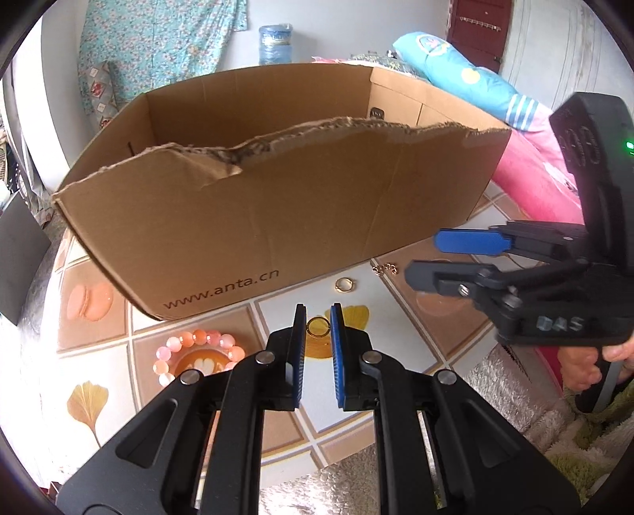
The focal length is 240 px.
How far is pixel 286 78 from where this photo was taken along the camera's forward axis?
0.773 ft

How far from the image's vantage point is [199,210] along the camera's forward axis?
0.297 feet

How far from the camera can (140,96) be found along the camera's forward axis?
0.157m

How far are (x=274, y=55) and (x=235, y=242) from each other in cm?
188.9

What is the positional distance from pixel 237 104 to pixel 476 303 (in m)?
0.298

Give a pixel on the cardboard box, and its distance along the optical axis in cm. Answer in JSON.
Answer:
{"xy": [277, 206], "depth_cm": 10.8}

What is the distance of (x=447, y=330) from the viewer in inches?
5.90

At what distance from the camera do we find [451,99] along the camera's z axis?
18.2 centimetres

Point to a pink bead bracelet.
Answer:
(198, 349)

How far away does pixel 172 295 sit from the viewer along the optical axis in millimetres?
122

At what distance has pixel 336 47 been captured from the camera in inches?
62.10

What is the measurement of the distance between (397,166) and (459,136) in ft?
0.163

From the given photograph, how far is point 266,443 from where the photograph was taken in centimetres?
10.1

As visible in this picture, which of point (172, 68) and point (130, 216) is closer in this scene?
point (130, 216)

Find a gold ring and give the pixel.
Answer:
(318, 327)

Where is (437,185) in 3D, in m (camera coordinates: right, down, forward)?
(0.080, -0.046, 0.149)

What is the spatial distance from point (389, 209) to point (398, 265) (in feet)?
0.182

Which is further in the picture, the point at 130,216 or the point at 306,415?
the point at 306,415

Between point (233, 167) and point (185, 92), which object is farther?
point (185, 92)

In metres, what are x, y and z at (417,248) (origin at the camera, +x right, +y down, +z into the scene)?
(0.084, -0.005, 0.198)
